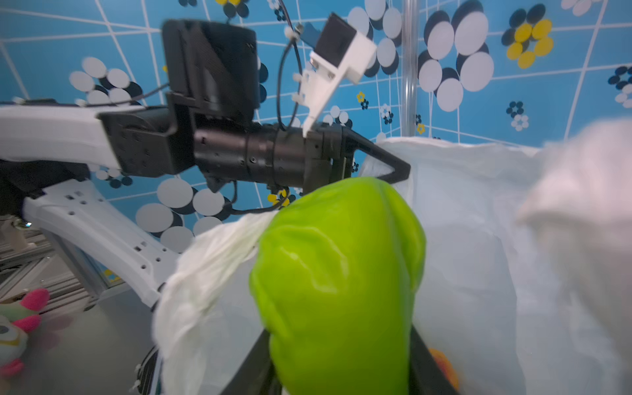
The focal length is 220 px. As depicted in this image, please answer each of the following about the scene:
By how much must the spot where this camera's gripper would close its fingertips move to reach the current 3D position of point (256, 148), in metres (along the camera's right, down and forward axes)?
(-0.066, -0.086, 0.098)

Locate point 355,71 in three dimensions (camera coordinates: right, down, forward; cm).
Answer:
(1.8, -9.2, 18.1)

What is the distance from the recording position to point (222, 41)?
16.6 centimetres

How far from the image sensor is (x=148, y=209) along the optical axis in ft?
1.85

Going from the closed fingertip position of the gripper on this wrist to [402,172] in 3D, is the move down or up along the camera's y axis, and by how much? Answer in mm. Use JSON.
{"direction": "up", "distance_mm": 67}

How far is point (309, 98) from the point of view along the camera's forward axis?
0.649 ft

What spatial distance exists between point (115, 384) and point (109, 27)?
0.61 meters

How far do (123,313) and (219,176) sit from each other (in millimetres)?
521

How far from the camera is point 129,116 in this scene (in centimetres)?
19.1

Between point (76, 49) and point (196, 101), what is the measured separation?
0.49 m

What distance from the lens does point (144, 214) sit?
562 mm

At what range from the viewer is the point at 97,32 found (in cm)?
42.5

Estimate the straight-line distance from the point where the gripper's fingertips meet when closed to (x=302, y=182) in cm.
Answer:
12.2

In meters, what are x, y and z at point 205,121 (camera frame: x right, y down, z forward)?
(-0.115, -0.059, 0.197)

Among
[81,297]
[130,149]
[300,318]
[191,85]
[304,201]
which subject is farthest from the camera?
[81,297]

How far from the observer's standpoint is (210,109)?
0.596 ft

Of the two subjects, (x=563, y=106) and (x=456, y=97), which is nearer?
(x=563, y=106)

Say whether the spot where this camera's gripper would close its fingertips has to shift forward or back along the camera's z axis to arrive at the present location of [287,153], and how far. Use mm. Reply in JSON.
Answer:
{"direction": "forward", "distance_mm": 96}

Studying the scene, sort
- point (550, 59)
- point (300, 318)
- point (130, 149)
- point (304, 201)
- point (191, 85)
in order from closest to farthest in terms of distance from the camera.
1. point (300, 318)
2. point (304, 201)
3. point (191, 85)
4. point (130, 149)
5. point (550, 59)

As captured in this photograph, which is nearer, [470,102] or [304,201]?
[304,201]

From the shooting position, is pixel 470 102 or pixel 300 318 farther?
pixel 470 102

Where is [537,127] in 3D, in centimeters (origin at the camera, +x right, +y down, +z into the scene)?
(48.5, -14.4, 52.7)

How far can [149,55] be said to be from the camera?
1.533 feet

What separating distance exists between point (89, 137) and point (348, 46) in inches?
9.89

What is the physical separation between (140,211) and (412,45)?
920mm

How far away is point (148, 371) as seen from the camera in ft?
1.22

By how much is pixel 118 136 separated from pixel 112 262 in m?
0.20
